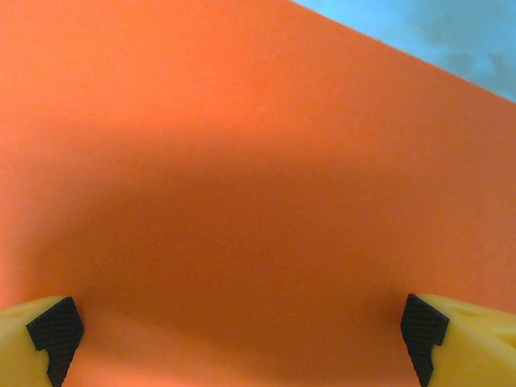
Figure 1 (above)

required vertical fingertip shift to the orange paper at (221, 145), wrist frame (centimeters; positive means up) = +4.3
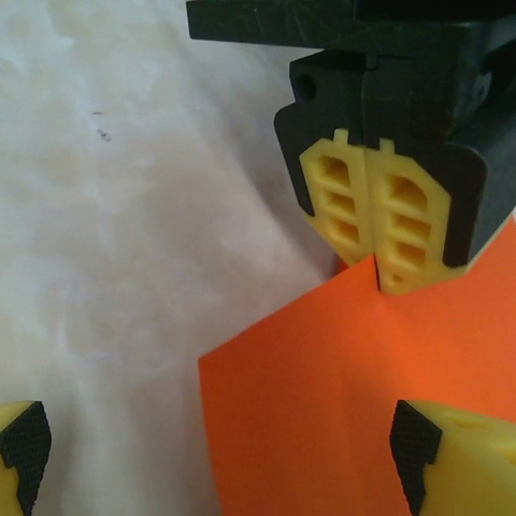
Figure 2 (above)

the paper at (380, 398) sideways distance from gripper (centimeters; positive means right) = +5.0
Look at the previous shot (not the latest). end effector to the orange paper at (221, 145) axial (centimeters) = 1.5
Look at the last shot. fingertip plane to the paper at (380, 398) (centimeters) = 3.1
